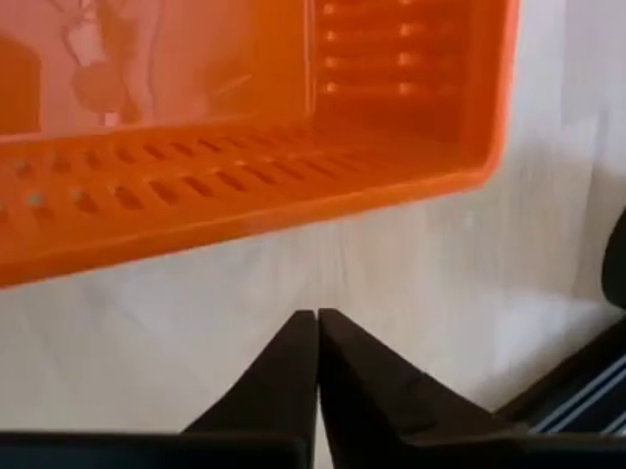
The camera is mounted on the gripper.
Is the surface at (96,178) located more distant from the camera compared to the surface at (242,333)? No
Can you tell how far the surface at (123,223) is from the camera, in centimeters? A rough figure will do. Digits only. 9
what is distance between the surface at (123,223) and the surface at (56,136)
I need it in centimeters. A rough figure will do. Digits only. 5
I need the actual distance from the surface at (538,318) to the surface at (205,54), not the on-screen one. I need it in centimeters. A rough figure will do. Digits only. 25
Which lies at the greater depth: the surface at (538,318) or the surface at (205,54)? surface at (538,318)
